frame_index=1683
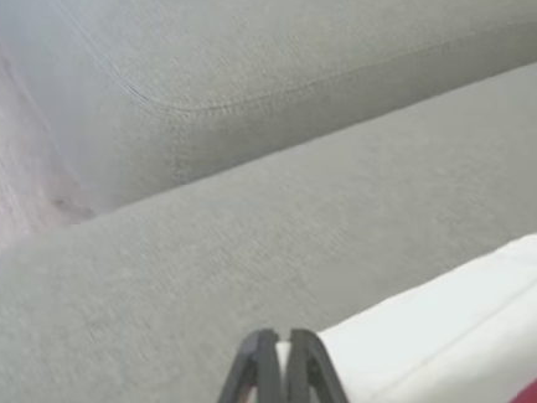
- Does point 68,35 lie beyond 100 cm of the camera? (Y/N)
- N
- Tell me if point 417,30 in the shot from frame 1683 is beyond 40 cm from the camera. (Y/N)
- Y
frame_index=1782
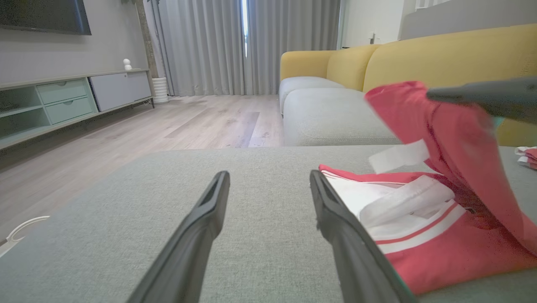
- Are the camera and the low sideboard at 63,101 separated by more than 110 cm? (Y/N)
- Y
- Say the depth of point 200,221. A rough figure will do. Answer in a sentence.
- I'd estimate 7 cm.
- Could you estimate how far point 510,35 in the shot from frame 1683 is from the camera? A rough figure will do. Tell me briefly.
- Approximately 63 cm.
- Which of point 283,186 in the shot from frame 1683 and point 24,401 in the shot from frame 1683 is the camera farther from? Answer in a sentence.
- The more distant is point 283,186 in the shot from frame 1683.
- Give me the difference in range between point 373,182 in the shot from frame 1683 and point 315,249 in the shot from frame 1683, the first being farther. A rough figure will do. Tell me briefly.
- Looks like 5 cm.
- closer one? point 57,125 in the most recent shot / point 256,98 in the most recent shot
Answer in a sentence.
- That's point 57,125 in the most recent shot.
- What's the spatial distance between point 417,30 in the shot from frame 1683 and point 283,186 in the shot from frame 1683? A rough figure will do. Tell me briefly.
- Best guess: 32 cm.
